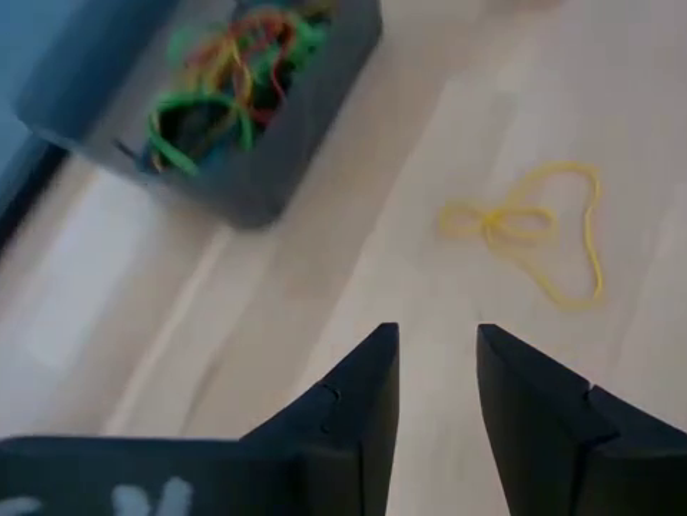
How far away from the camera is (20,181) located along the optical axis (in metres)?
0.340

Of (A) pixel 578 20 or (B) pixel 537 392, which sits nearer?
(B) pixel 537 392

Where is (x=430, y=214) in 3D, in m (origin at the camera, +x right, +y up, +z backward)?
(0.049, 0.025, -0.259)

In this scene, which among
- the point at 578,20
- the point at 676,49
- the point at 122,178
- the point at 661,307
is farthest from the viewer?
the point at 122,178

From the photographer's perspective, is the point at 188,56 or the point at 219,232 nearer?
the point at 219,232

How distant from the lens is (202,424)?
9.98 inches

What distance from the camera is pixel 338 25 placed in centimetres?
25.2

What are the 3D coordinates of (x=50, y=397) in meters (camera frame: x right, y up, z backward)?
(-0.173, -0.083, -0.287)

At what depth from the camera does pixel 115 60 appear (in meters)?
0.314

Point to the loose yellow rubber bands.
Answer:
(531, 238)

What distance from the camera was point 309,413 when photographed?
0.064m

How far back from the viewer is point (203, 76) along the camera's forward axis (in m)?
0.303

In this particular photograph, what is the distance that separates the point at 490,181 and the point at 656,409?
0.139 meters

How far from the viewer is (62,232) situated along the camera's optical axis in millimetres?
331

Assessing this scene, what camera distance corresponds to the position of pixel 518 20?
289 millimetres

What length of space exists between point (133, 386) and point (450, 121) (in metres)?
0.242

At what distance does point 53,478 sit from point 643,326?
23.8cm

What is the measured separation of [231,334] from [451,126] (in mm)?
177
